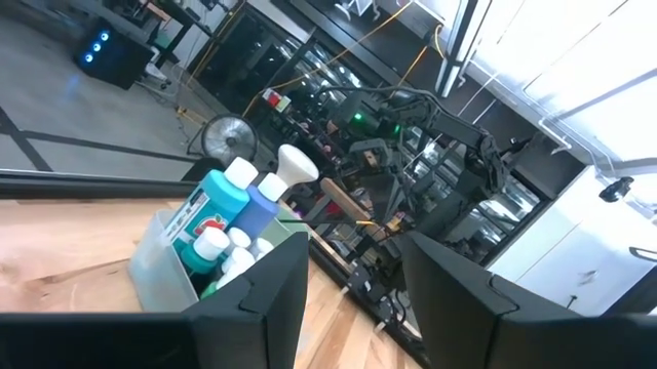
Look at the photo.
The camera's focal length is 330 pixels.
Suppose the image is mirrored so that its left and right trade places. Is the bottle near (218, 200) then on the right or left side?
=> Right.
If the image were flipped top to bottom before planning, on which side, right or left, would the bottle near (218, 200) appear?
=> Left.
